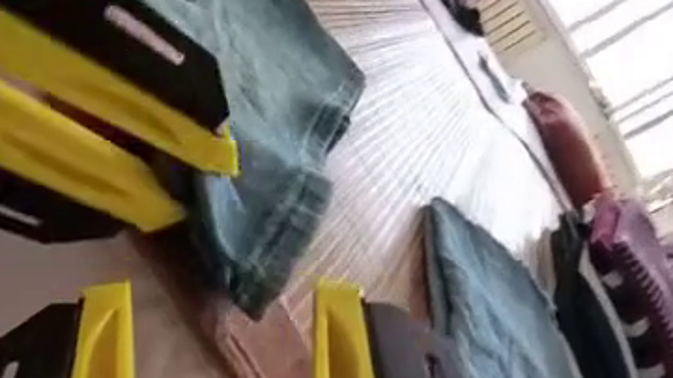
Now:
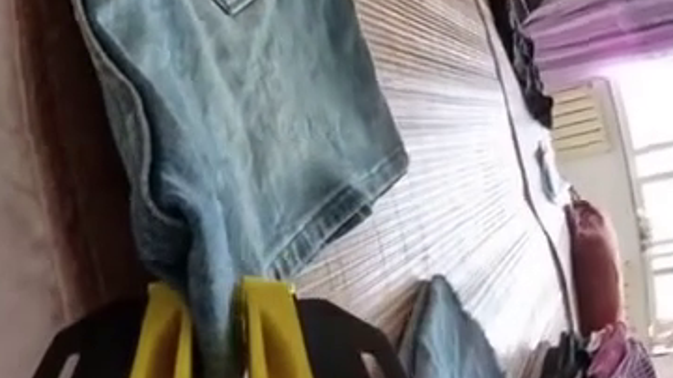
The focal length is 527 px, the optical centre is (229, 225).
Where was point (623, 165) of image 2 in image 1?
[562, 47]
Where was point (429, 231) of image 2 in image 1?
[413, 162]
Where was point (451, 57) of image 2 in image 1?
[375, 2]
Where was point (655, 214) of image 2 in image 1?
[606, 82]
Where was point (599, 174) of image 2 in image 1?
[543, 63]
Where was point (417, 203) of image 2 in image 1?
[395, 141]
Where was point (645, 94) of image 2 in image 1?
out of view
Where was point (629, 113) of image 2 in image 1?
out of view
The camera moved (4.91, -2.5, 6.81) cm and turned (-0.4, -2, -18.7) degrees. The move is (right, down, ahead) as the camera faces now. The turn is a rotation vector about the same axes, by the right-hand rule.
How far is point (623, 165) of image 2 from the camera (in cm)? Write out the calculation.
Match in image 1: (562, 47)
Lens distortion: too large to triangulate
Depth ~ 462.4 cm
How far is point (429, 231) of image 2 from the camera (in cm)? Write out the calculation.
Match in image 1: (413, 162)
Lens distortion: too large to triangulate
Depth ~ 71.4 cm
